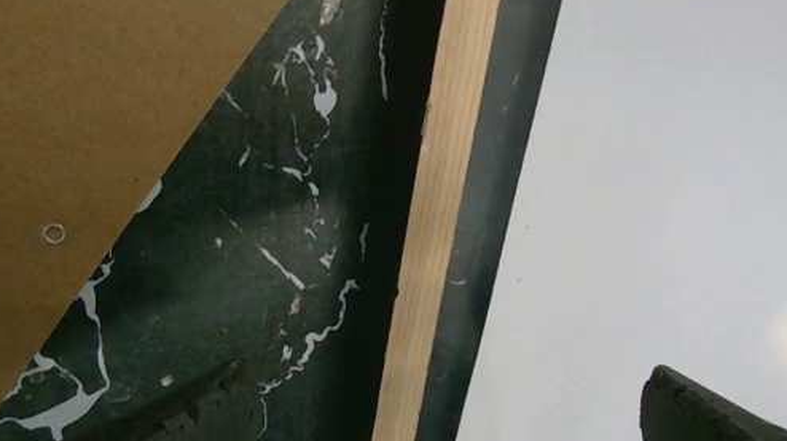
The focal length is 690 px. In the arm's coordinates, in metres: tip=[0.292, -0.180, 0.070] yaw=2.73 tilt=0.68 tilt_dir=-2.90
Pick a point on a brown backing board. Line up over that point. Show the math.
Brown backing board: pixel (27, 37)
Spot straight below the gripper: (342, 279)
Offset right in the picture ≈ -0.060 m
Offset up in the picture ≈ 0.069 m
Picture right, in the arm's axes = (cos(yaw), sin(yaw)) = (cos(2.73), sin(2.73)) = (-0.916, 0.400)
Picture up, in the arm's axes = (-sin(yaw), cos(yaw)) = (-0.400, -0.916)
Move = offset right × picture right + offset up × picture up = -0.060 × (-0.916, 0.400) + 0.069 × (-0.400, -0.916) = (0.027, -0.087) m
Target = tip + move = (0.292, -0.180) + (0.027, -0.087) = (0.319, -0.267) m
Distance to move = √(0.027² + (-0.087)²) = 0.091 m
Already lined up (within 0.02 m)? 0.091 ≥ 0.02, so no
